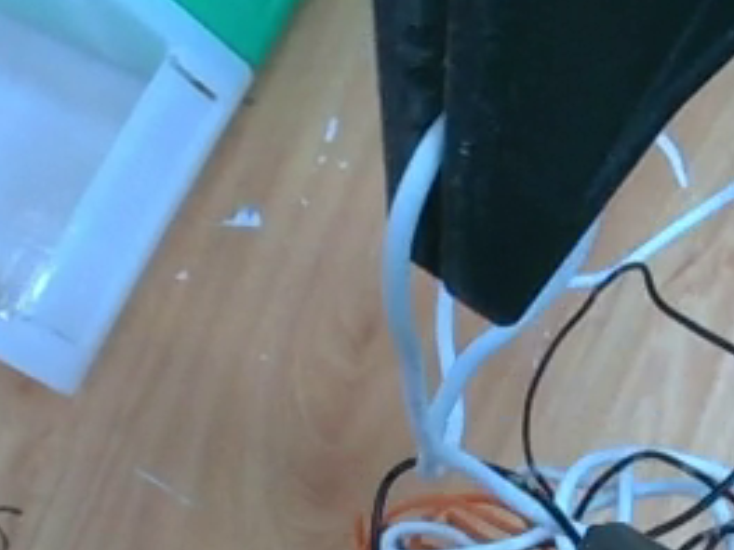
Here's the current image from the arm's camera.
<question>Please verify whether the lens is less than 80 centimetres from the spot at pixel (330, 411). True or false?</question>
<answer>True.</answer>
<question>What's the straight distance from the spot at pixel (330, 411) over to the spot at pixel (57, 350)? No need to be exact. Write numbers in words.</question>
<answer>Nine centimetres.</answer>
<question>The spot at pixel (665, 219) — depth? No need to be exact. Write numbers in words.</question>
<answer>Forty centimetres.</answer>
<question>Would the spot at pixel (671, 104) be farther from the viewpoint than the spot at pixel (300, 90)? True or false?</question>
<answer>False.</answer>
